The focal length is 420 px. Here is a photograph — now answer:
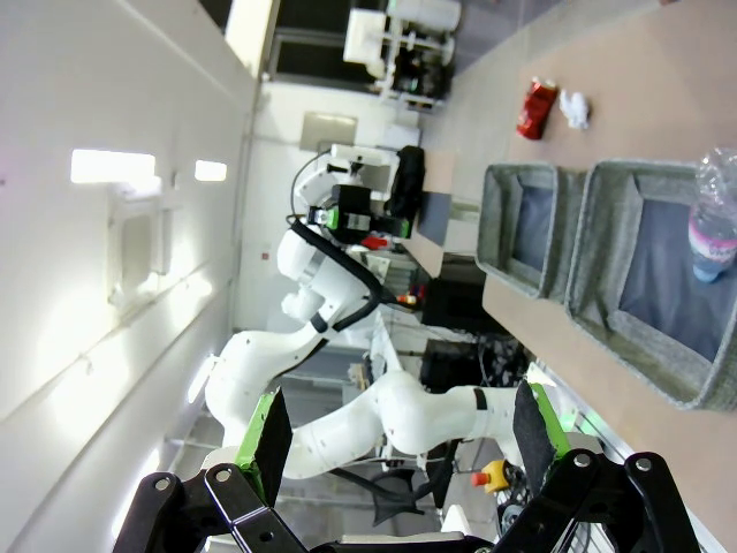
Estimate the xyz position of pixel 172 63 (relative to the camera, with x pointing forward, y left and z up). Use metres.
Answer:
(2.657, 1.469, 1.709)

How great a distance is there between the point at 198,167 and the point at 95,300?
189.9 centimetres

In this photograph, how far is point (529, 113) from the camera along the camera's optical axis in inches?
29.31

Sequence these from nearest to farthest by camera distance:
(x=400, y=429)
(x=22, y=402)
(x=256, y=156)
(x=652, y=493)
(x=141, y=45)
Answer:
(x=652, y=493)
(x=400, y=429)
(x=22, y=402)
(x=141, y=45)
(x=256, y=156)

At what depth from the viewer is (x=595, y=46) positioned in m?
0.56

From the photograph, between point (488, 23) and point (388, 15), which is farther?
point (388, 15)

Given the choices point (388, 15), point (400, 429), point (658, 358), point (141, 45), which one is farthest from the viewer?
point (388, 15)

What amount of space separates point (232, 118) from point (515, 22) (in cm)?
307.4

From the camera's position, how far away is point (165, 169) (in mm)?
2917

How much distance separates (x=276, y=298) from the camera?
5.66 m

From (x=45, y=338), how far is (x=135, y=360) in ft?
3.57

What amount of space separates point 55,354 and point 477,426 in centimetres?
206.0

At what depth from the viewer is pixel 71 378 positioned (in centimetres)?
189.3

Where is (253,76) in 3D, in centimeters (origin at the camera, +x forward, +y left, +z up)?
(459.3, 136.4, 259.2)

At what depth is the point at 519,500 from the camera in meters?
0.88

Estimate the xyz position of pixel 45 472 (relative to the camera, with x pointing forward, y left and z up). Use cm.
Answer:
(157.6, 165.2, -94.6)

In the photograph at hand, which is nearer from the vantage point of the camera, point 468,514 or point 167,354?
point 468,514

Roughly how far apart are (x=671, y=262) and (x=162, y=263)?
10.686ft

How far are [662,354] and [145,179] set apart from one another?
3.03m

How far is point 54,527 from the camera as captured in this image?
5.223ft

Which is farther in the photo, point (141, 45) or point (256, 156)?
point (256, 156)

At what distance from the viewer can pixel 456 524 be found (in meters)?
1.01

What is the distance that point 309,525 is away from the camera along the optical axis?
2.97 m
